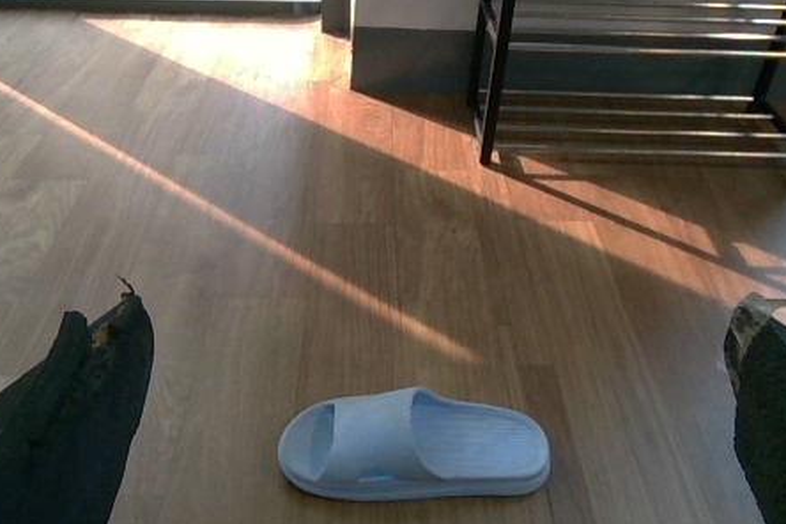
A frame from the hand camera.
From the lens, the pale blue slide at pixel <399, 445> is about 61 centimetres away.
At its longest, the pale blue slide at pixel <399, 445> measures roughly 24 centimetres.
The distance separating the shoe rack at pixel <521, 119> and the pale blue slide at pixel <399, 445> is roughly 68 centimetres.
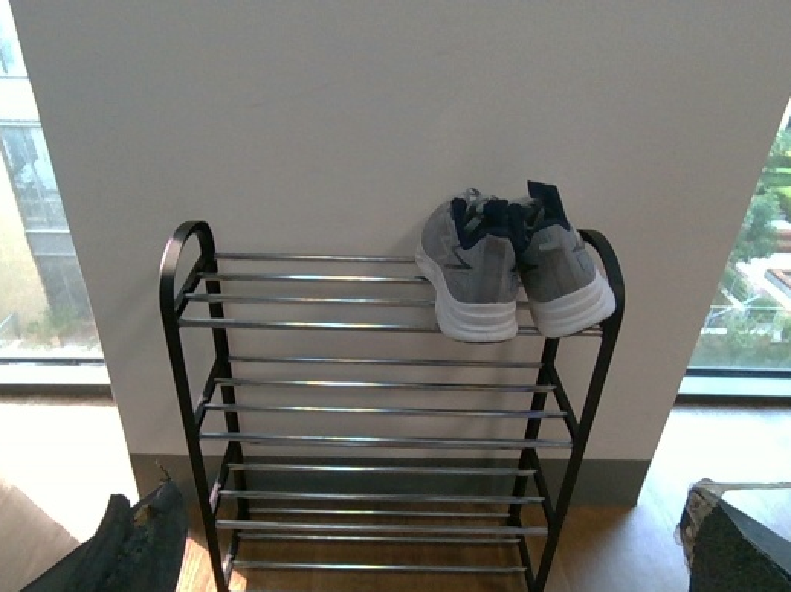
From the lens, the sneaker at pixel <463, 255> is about 56 centimetres away.
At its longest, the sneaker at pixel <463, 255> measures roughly 14 centimetres.
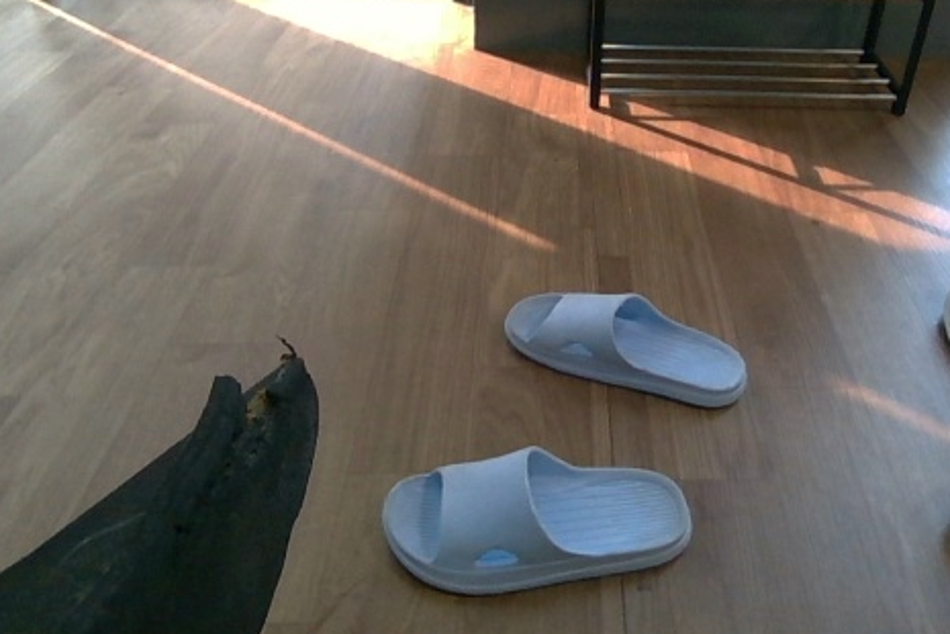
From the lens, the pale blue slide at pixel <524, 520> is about 60 centimetres away.
